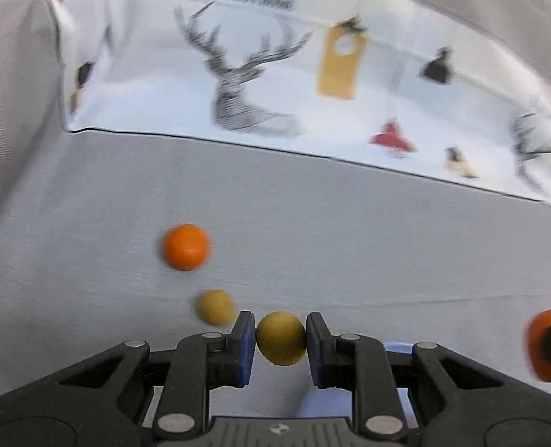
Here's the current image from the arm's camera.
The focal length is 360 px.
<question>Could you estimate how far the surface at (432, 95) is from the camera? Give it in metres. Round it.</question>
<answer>Roughly 0.54 metres.</answer>
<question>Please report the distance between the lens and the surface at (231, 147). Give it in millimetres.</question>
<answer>Roughly 423 millimetres.</answer>
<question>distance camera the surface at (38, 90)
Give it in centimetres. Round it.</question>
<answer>Roughly 26 centimetres.</answer>
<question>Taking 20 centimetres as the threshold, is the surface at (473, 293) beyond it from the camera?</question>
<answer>Yes.</answer>
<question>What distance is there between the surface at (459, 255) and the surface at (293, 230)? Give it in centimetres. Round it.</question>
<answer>Roughly 23 centimetres.</answer>
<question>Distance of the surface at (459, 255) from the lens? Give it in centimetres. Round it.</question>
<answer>Roughly 42 centimetres.</answer>
